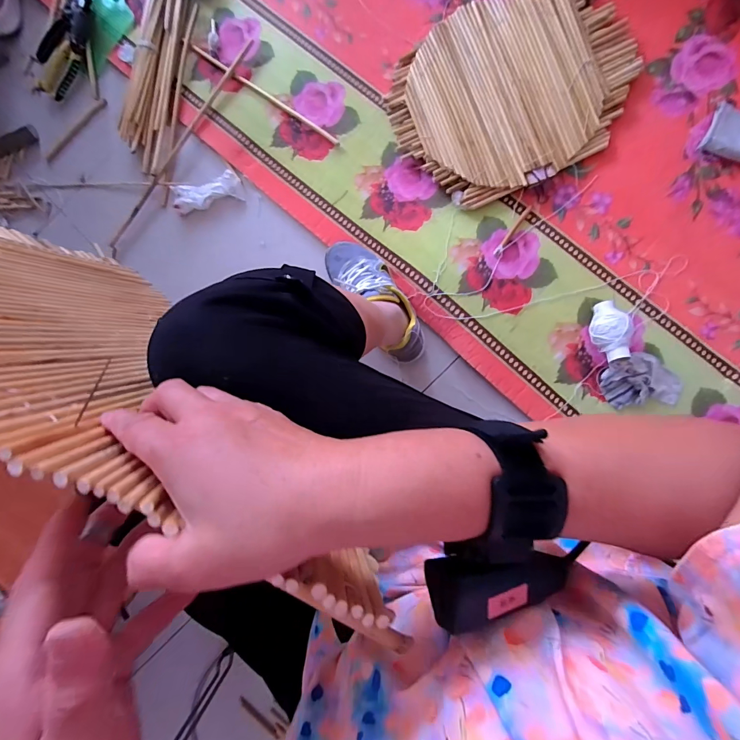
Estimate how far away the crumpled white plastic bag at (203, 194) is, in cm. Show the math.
Edge pixels: (172, 200), (242, 183)
Physical span ~ 14.7 cm
Span in the image = sqrt((242 - 172)**2 + (200 - 183)**2) = 72 px
Focal length ~ 380 px
Distance from the camera = focal length * physical span / span in the image = 380 * 14.7 / 72 = 77.6 cm
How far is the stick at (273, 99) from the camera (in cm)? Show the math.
Edge pixels: (191, 45), (339, 144)
Physical span ~ 35.2 cm
Span in the image = sqrt((339 - 191)**2 + (144 - 45)**2) = 178 px
Distance from the camera = focal length * physical span / span in the image = 380 * 35.2 / 178 = 75.1 cm
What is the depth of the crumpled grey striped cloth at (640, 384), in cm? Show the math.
Edge pixels: (598, 385), (681, 385)
Physical span ~ 14.3 cm
Span in the image = 681 - 598 = 83 px
Distance from the camera = focal length * physical span / span in the image = 380 * 14.3 / 83 = 65.5 cm
